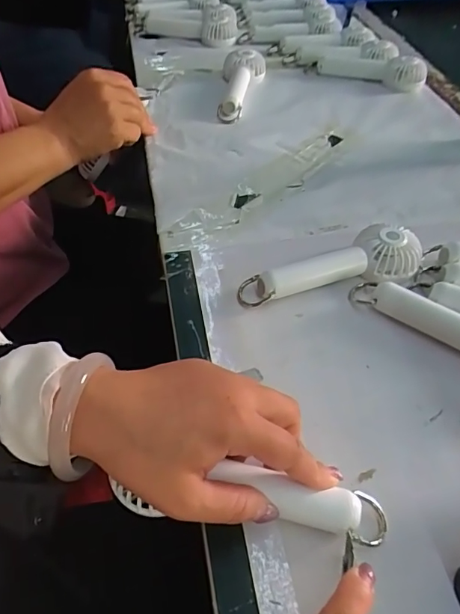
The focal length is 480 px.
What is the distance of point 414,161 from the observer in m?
0.561

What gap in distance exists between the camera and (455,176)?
1.788ft

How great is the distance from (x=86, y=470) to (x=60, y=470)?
0.056ft

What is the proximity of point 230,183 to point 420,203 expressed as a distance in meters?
0.199

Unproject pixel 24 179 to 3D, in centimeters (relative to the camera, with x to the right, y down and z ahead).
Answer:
(-19.8, -12.2, 45.9)

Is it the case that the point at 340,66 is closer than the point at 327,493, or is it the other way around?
the point at 327,493

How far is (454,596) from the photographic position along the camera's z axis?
0.857 feet

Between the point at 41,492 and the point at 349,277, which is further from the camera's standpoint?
the point at 349,277

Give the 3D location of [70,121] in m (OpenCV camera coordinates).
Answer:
(-0.163, -0.189, 0.491)

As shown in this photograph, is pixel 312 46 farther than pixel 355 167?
Yes

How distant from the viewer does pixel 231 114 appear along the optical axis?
60.7cm

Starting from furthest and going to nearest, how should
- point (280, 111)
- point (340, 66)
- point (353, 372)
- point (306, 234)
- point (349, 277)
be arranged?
point (340, 66), point (280, 111), point (306, 234), point (349, 277), point (353, 372)

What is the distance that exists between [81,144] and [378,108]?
15.49 inches

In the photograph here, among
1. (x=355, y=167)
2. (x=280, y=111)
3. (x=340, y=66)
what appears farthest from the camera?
(x=340, y=66)

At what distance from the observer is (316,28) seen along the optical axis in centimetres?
77.7

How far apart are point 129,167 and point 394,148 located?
106.4cm

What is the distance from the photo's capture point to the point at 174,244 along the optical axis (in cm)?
44.6

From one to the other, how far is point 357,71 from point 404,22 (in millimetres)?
340

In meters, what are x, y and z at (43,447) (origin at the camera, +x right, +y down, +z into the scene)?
(-0.096, 0.072, 0.242)

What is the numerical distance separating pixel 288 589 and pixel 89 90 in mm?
475

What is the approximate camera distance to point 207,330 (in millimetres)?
377

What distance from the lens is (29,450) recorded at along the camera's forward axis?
9.72 inches

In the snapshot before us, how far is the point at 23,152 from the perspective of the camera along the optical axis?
0.451m
